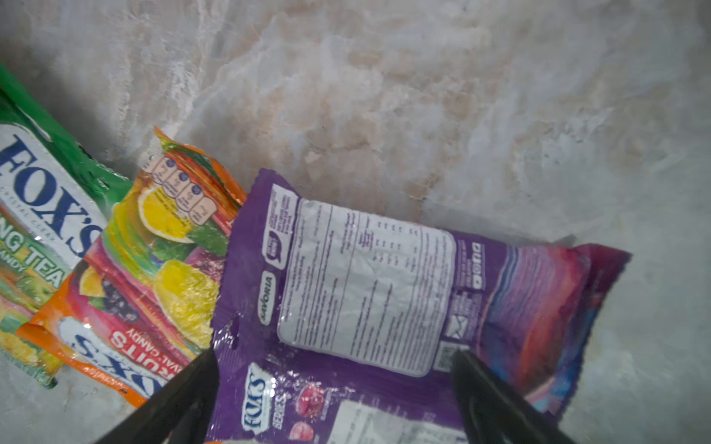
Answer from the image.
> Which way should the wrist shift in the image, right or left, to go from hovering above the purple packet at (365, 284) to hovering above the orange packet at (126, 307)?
left
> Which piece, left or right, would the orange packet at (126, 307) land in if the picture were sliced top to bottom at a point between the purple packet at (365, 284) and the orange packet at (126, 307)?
left
